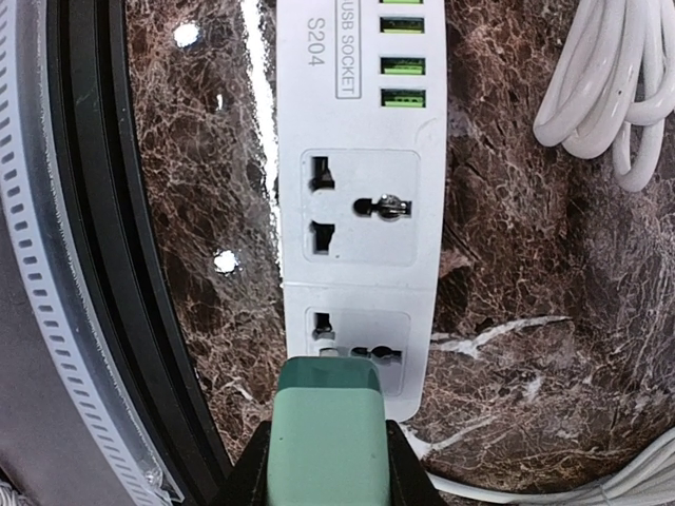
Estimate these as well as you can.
Question: what's the real distance the spot at [58, 428] to the spot at [332, 251]
(a) 0.475 m
(b) 0.306 m
(c) 0.736 m
Answer: (b) 0.306 m

Question: what's the real distance the spot at [419, 469] to the spot at [498, 114]
(a) 0.055 m
(b) 0.116 m
Answer: (b) 0.116 m

Question: what's the real distance the spot at [210, 51] to the spot at [71, 444]
(a) 0.698 m
(b) 0.326 m
(c) 1.021 m
(d) 0.477 m
Answer: (b) 0.326 m

